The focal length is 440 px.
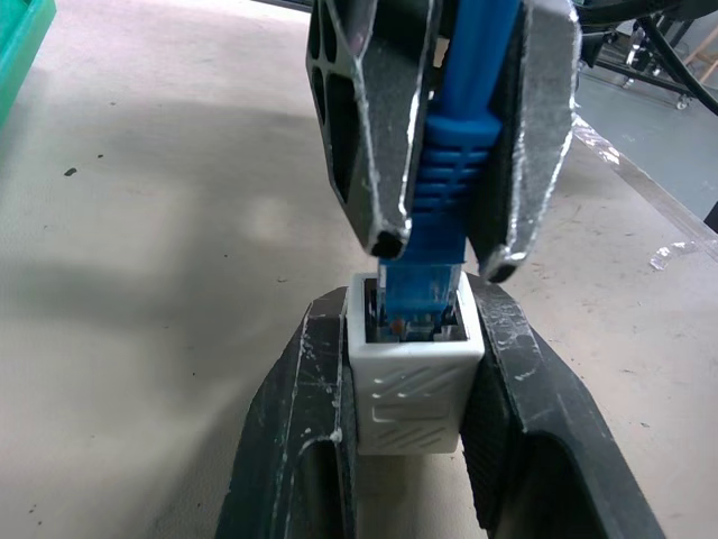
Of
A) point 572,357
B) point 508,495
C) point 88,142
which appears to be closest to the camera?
point 508,495

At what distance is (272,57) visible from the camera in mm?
226

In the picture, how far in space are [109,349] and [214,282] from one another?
0.03 meters

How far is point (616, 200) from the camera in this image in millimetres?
196

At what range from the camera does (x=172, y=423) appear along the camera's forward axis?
0.08m

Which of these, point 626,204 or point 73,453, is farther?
point 626,204

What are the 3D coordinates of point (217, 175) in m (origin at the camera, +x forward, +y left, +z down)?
(0.144, 0.046, -0.031)

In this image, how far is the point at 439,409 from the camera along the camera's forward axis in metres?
0.08

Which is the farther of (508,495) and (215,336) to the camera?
(215,336)

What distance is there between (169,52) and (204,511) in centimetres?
20.2

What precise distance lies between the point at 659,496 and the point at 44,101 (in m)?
0.21

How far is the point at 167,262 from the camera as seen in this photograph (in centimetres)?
11.3

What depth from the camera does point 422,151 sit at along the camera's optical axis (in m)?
0.06

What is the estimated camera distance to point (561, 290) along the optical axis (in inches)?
5.42

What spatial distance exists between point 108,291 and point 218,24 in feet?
0.66

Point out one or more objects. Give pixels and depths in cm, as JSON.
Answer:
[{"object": "white coupler", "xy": [412, 383], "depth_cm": 7.2}]

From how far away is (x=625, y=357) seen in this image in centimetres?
12.1

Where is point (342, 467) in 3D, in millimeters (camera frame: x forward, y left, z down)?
(60, 2, 27)
